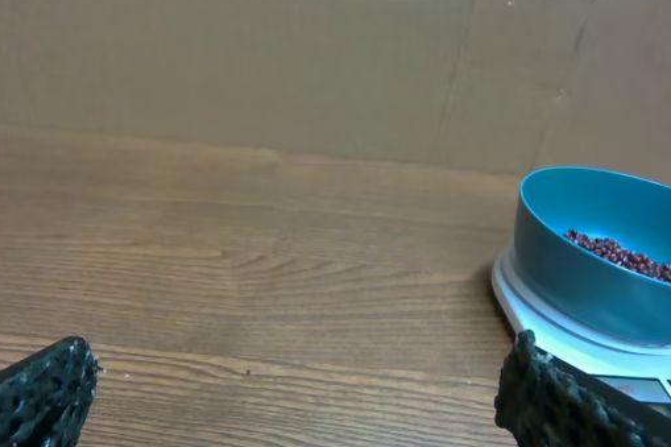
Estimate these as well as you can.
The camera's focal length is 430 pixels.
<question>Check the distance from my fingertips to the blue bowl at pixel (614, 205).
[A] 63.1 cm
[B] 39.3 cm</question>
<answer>[B]</answer>
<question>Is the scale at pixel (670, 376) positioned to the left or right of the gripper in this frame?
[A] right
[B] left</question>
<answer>[A]</answer>
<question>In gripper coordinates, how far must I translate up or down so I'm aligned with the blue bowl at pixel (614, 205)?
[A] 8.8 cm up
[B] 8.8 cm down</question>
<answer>[B]</answer>
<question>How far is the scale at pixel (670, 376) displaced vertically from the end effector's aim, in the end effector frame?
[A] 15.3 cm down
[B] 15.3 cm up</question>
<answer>[A]</answer>
